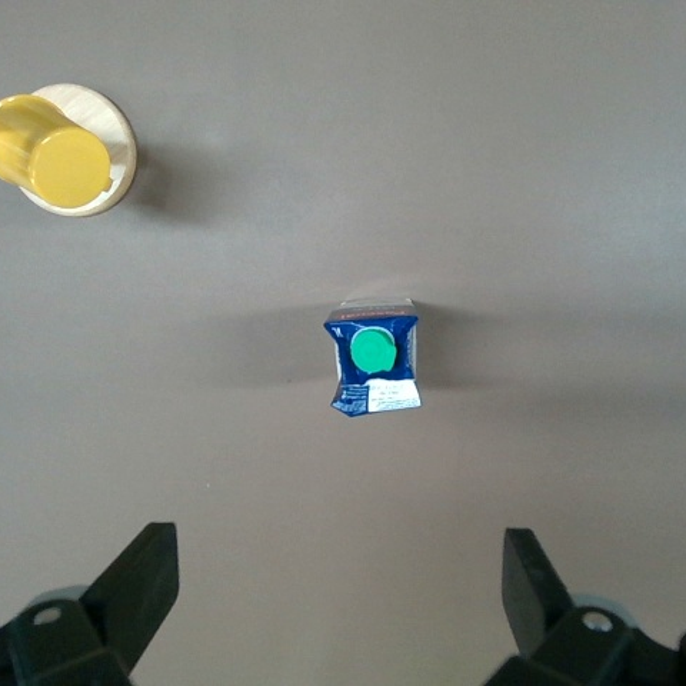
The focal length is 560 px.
[request] Please say distance from gripper finger tip until the green cap at column 373, row 349. Use inches. Tell me briefly.
[reply] That's about 9.7 inches.
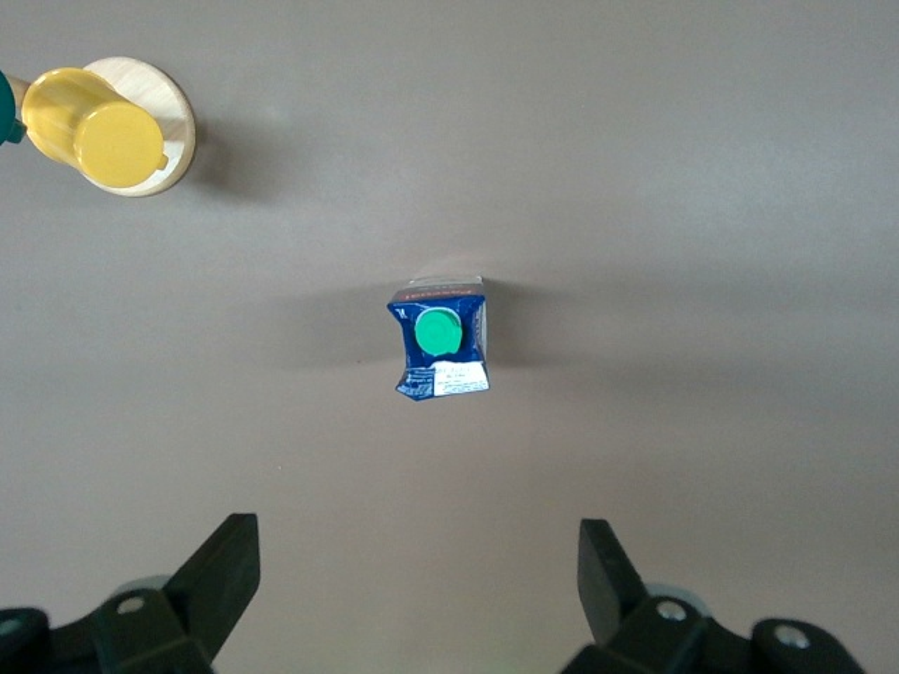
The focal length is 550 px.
[request] Please say distance from gripper finger tip until the green cap at column 438, row 326. Use inches. Tell me briefly.
[reply] That's about 9.0 inches.
